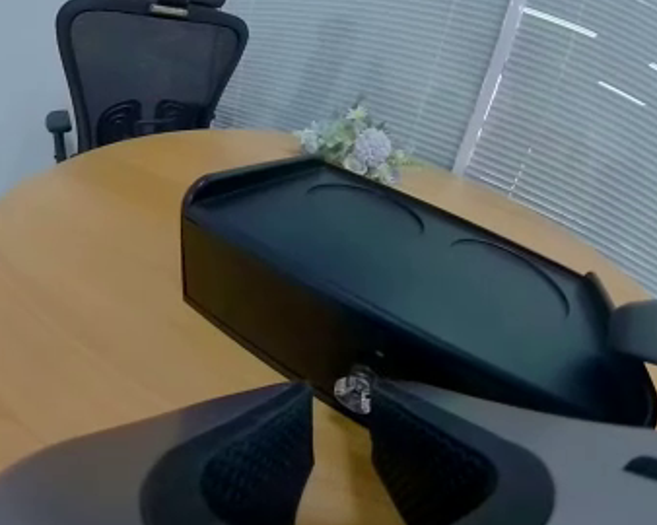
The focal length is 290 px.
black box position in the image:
column 397, row 265
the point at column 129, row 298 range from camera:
17 cm
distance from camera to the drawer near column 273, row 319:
14 cm
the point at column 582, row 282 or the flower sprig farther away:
The flower sprig
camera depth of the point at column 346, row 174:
23 cm
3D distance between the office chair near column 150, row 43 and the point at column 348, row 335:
89 cm
